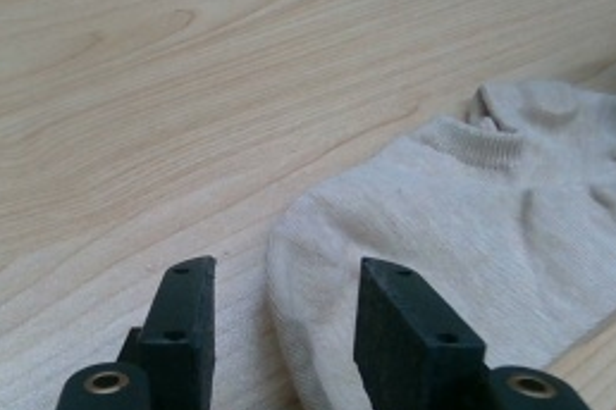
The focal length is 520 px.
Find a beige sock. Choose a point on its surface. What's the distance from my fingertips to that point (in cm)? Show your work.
Where the fingertips would meet: pixel (280, 306), depth ≈ 11.4 cm
Beige sock: pixel (526, 201), depth ≈ 17.1 cm
Ahead = object depth − fingertip depth = 17.1 − 11.4 = 5.7 cm
Right of the fingertips ≈ 8.7 cm
Down from the fingertips ≈ -3.1 cm
Total distance = √(ahead² + right² + down²) = √(5.7² + 8.7² + (-3.1)²) = 10.9 cm
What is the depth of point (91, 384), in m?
0.07
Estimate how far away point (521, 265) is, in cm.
16.1
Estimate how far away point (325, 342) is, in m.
0.12
